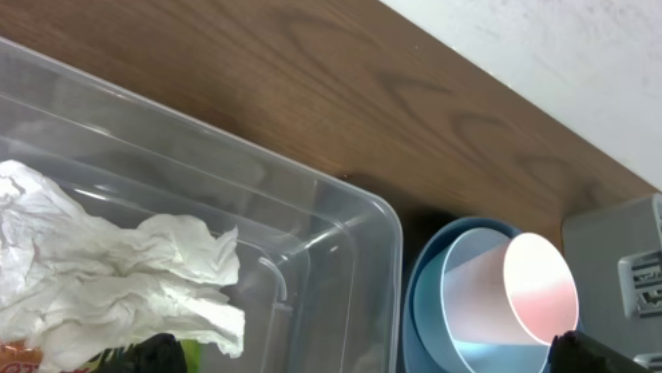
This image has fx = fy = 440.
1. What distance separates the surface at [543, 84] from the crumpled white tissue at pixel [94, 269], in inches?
~20.9 inches
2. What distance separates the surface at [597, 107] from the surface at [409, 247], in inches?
~15.1 inches
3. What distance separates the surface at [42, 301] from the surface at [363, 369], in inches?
~5.8 inches
